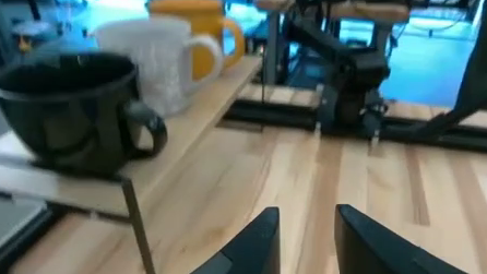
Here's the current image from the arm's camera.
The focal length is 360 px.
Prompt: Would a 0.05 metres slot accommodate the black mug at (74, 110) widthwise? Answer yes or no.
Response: no

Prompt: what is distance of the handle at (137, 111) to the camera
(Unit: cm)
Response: around 28.3 centimetres

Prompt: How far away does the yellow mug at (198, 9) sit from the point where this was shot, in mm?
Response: around 471 millimetres

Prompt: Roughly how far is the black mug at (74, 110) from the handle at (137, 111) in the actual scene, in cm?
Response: around 4.4 centimetres

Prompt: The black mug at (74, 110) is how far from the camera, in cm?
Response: around 25.8 centimetres

